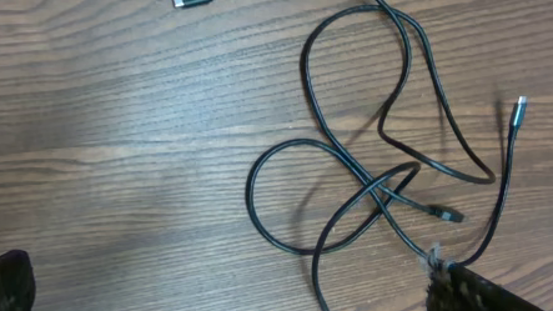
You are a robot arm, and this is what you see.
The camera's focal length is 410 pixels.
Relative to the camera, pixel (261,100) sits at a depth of 0.33 m.
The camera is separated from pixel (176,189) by 0.30 m.
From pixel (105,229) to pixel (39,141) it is 0.08 m.
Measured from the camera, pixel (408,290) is 0.38 m away.
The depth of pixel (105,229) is 0.28 m.
